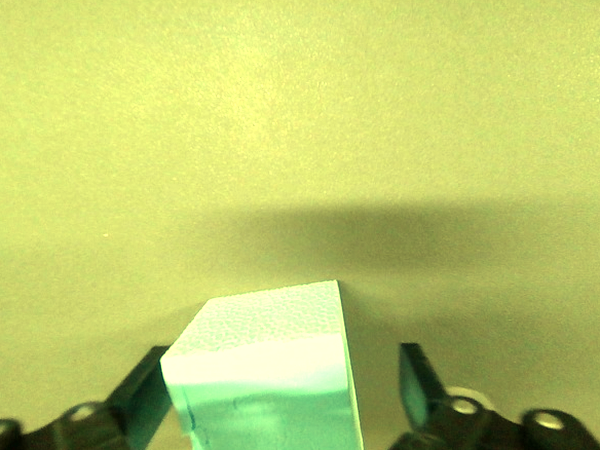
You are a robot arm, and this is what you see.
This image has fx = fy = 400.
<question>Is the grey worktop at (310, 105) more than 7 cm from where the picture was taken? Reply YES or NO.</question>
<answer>YES.</answer>
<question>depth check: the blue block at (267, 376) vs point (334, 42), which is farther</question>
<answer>Point (334, 42).</answer>
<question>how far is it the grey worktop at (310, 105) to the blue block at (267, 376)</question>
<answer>10.4 cm.</answer>
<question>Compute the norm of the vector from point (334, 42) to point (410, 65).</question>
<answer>3.2 cm.</answer>
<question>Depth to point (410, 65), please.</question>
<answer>15.7 cm.</answer>
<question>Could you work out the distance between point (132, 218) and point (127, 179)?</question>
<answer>1.7 cm.</answer>
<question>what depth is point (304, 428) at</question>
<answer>12.0 cm.</answer>
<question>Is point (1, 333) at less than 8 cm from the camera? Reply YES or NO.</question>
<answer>NO.</answer>
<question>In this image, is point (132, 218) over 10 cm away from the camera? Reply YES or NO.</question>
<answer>YES.</answer>
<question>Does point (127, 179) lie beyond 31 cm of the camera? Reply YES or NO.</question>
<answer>NO.</answer>
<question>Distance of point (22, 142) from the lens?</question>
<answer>16.9 cm.</answer>
